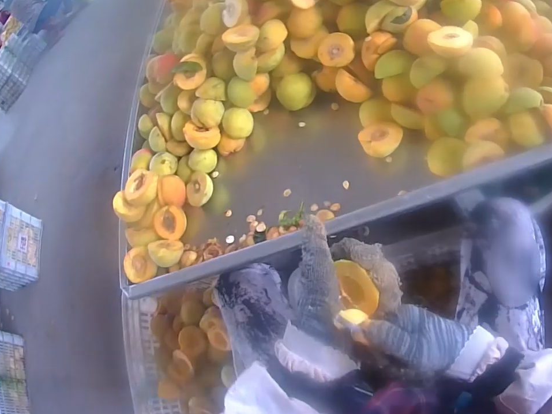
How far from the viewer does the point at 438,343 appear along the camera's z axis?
0.935ft

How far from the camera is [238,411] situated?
0.996 ft

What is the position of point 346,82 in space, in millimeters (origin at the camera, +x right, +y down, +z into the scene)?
(101, -191, 514)

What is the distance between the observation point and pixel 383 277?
0.305 meters

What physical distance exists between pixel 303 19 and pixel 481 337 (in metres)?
0.512

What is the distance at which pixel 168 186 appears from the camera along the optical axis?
2.077 feet

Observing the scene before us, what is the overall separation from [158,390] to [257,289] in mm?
468

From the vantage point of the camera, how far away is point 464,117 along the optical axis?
0.423m

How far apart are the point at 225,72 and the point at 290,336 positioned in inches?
17.73

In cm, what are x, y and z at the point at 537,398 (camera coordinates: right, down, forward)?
(22.3, 18.9, 22.8)

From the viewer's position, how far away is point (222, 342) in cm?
72.9

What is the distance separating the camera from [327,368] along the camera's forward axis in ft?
1.010

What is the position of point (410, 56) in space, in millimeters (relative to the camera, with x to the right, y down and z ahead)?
(186, -224, 461)

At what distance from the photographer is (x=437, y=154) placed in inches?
18.29

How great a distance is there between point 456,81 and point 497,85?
2.27 inches

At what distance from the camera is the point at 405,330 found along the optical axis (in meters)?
0.296

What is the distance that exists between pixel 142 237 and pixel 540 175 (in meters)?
0.694
